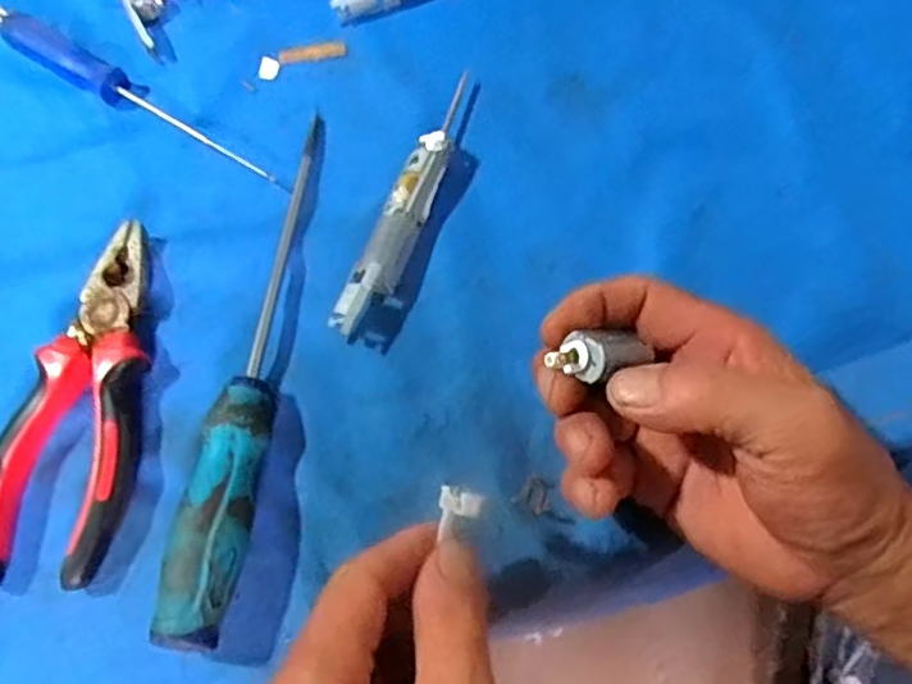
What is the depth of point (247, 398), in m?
0.321
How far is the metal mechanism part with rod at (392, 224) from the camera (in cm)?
36.3
